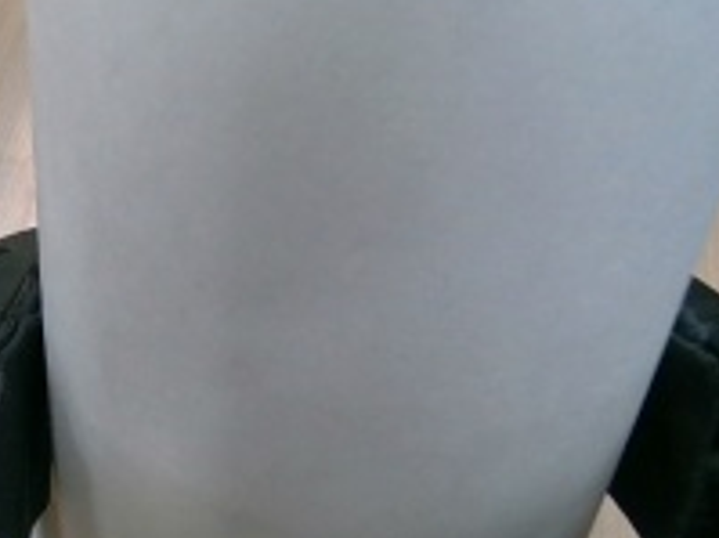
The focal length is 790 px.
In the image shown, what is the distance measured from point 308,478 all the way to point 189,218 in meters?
0.023

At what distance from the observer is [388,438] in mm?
61

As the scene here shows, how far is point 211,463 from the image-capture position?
6.4cm

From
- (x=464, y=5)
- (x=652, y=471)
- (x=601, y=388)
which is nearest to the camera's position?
(x=464, y=5)

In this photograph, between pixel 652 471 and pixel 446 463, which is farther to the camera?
pixel 652 471

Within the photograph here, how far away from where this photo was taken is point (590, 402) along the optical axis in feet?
0.222

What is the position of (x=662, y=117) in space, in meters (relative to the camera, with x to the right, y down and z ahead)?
(0.020, -0.010, 0.056)

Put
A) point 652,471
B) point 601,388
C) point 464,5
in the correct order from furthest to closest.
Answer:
point 652,471, point 601,388, point 464,5

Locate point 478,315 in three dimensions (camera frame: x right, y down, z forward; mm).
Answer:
(8, 3, 58)

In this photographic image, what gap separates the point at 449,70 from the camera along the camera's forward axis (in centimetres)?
4.9

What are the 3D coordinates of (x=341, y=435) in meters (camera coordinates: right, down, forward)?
(-0.002, 0.013, 0.061)

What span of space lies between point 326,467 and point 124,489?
20mm

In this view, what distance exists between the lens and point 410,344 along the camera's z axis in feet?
0.190

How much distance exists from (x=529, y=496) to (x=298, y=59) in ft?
0.138

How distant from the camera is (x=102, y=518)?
0.240 feet

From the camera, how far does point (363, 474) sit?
0.063 m

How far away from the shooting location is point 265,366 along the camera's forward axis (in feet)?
0.192

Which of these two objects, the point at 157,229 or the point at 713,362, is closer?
the point at 157,229

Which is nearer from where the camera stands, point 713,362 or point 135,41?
point 135,41

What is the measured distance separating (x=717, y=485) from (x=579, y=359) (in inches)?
1.09

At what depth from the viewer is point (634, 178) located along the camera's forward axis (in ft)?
0.188

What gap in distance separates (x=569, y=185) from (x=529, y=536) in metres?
0.034
